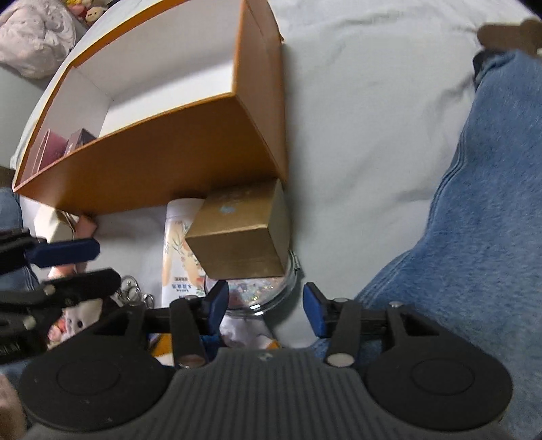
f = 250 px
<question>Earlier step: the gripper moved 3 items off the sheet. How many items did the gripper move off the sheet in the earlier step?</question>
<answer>3 items.</answer>
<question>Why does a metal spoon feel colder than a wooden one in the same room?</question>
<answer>Metal carries heat away from your hand faster than wood does.</answer>
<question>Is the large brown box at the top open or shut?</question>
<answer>The large brown box is open.</answer>
<question>What distance separates the grey bedsheet seen at (x=372, y=118) from the camera? Report lengths in m. Digits only.</question>
<answer>0.191</answer>
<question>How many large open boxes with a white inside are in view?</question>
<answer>Just one.</answer>
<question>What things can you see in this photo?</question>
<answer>There is an open brown box with a white inside, a smaller brown box, some blue denim cloth, a pale sheet and a pile of small items, with black gripper parts at the edge.</answer>
